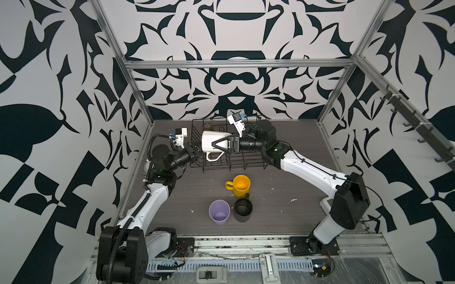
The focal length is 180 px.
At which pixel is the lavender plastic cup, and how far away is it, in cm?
(219, 210), 73.5 cm
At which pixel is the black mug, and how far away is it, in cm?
(243, 207), 85.4 cm
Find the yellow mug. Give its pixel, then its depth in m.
(240, 185), 0.918 m
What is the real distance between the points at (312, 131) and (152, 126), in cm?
111.4
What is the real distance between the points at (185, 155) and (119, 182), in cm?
51.4
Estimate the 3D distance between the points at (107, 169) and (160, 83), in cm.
54.5
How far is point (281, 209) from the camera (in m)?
0.856
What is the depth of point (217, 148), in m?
0.654
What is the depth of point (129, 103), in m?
1.044
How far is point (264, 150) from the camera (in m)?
0.619
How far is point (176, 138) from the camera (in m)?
0.720
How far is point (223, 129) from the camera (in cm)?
110.2
